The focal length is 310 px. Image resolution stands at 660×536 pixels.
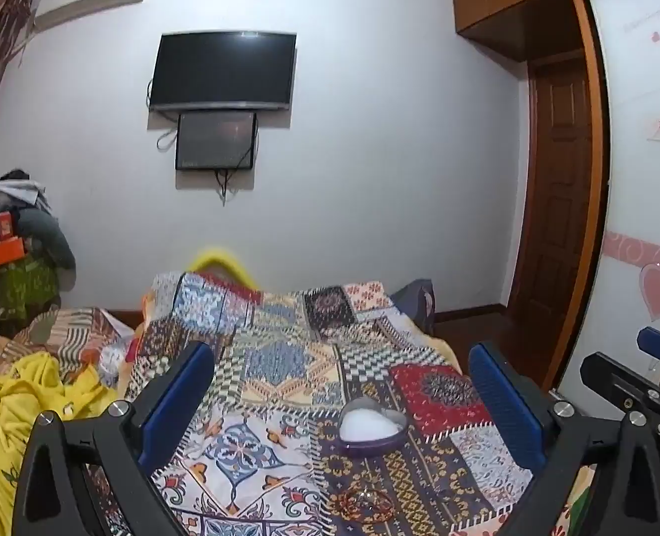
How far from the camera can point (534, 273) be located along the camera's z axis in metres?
1.827

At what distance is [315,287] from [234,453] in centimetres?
141.9

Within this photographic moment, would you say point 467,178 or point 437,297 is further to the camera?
point 437,297

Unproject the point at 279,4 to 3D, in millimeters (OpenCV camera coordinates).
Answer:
(-297, -1443, 1204)

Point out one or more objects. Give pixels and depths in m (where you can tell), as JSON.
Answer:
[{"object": "bracelet", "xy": [365, 503]}, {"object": "heart-shaped box", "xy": [373, 429], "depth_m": 0.381}, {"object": "bed", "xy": [251, 374], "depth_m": 0.501}]

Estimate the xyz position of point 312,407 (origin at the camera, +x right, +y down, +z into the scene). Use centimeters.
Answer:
(-3.0, 22.0, 44.9)

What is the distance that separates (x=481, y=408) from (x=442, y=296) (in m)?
1.658

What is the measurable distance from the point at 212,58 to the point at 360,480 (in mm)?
1662

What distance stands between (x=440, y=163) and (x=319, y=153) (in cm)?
75.9

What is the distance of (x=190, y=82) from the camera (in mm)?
1175

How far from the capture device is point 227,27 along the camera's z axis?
1183mm

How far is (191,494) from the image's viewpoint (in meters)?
0.236

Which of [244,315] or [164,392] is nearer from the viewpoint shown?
[164,392]

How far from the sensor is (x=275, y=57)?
1.249m

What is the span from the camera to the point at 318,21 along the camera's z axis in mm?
1290

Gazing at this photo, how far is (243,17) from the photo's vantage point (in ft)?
3.886

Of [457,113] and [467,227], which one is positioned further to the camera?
[467,227]

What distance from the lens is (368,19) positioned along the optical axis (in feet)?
4.411
